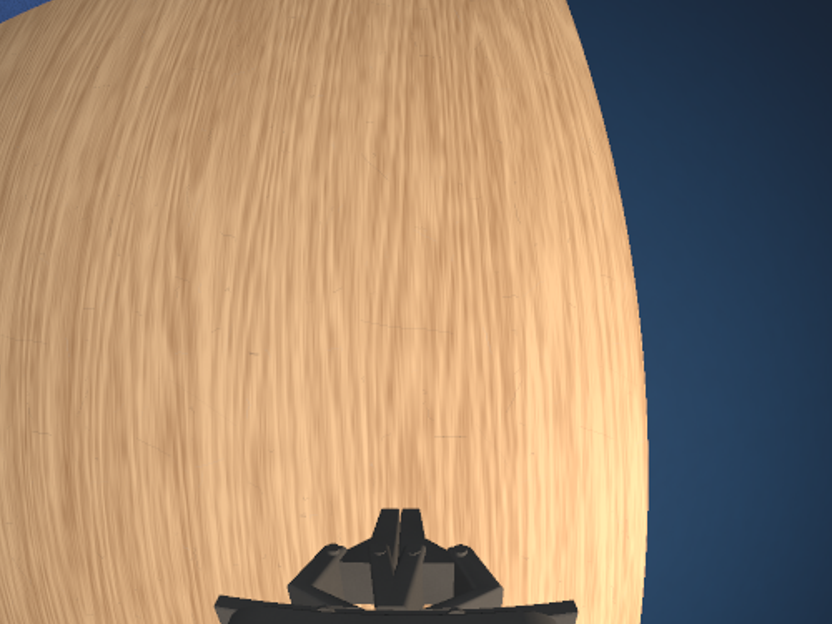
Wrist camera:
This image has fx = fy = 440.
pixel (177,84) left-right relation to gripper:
left
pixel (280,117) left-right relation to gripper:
left
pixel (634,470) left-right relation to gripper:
right
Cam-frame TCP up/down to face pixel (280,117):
up
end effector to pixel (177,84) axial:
11.6cm
